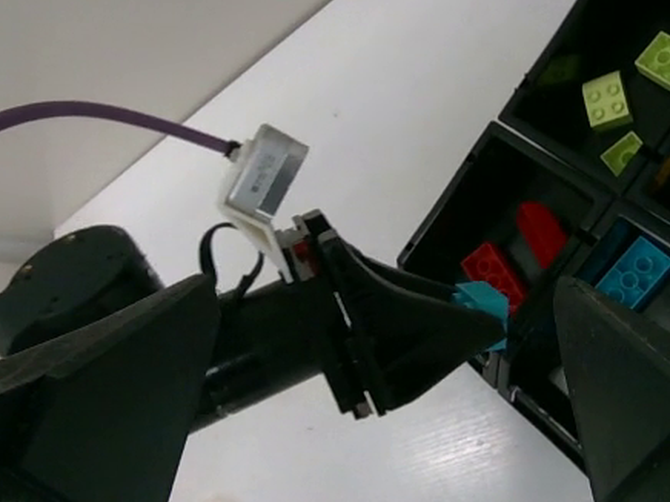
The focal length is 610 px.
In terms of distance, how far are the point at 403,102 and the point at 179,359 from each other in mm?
536

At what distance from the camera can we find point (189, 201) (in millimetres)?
827

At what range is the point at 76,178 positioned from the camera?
925 mm

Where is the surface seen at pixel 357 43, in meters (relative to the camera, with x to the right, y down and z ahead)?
(0.025, -0.238, 0.682)

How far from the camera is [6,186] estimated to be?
90.4 cm

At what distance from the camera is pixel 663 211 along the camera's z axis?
0.376m

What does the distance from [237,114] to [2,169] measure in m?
0.337

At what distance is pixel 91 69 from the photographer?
29.02 inches

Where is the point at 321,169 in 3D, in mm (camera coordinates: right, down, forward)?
(-14, -92, 684)

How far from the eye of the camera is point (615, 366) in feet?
0.336

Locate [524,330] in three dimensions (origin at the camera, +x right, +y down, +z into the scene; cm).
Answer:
(13.7, 5.8, 42.6)

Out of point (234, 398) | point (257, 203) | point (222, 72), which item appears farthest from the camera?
point (222, 72)

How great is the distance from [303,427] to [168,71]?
462 mm

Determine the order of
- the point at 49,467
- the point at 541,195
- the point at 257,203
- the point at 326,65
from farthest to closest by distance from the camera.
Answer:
the point at 326,65
the point at 541,195
the point at 257,203
the point at 49,467

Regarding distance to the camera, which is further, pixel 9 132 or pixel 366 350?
pixel 9 132

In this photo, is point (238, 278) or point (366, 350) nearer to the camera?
point (366, 350)

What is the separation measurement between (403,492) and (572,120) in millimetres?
367

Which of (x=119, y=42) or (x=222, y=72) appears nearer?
(x=119, y=42)

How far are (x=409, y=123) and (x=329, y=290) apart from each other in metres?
0.357

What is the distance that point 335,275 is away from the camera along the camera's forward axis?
29.8cm

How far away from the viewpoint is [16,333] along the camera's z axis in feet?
0.834

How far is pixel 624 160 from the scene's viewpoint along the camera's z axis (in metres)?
0.448

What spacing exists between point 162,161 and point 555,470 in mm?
659
